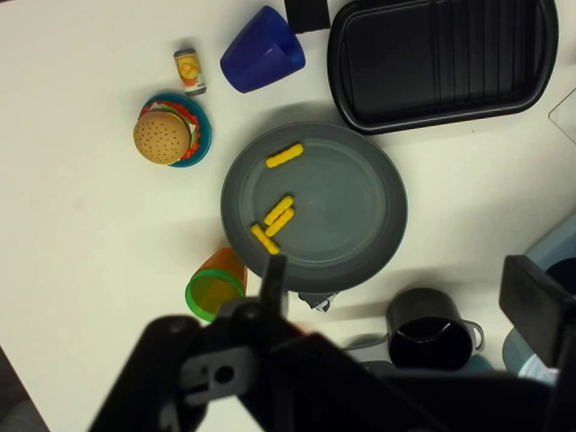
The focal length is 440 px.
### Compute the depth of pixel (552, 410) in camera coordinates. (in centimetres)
7.4

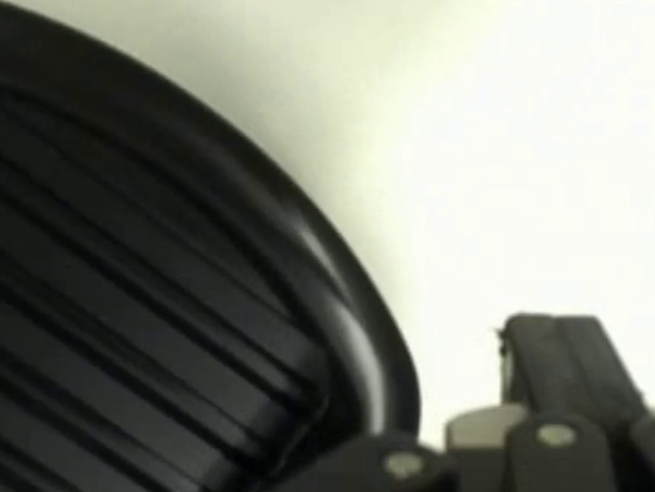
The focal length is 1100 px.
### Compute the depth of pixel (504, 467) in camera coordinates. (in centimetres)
12.4

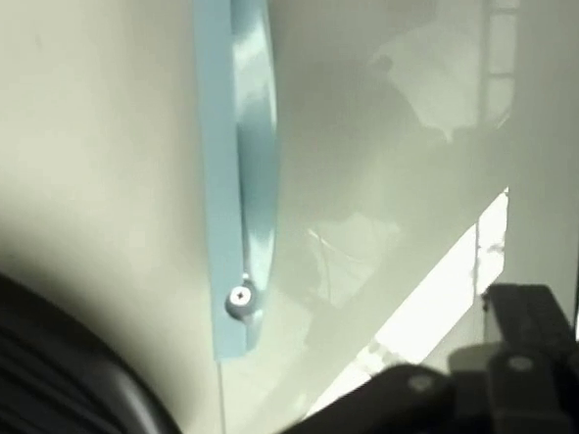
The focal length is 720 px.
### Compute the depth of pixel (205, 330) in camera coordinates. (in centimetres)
26.4

